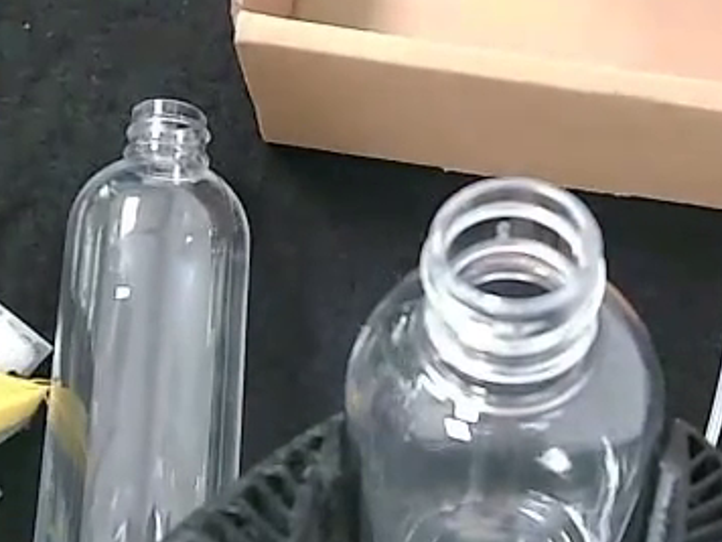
please estimate depth for the bottle near (508, 354)
A rough figure will do.
Answer: 10 centimeters.
which of point (579, 226) and point (86, 159) does the camera see from farther away
Answer: Point (86, 159).
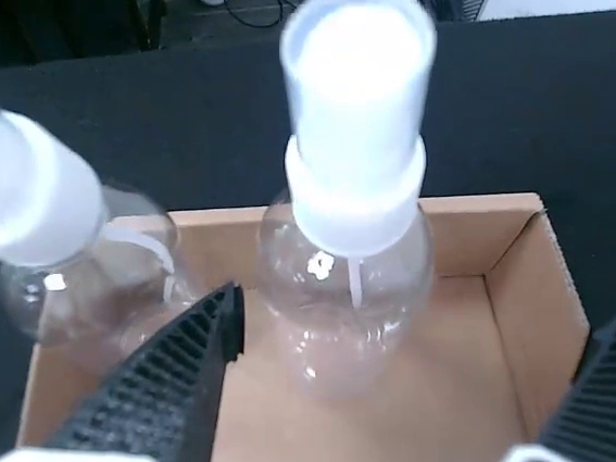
please estimate depth for the cardboard box near (525, 306)
A rough figure will do.
Answer: 17 centimeters.
which of point (101, 256) and point (472, 316) does the camera see from farther away
Answer: Point (472, 316).
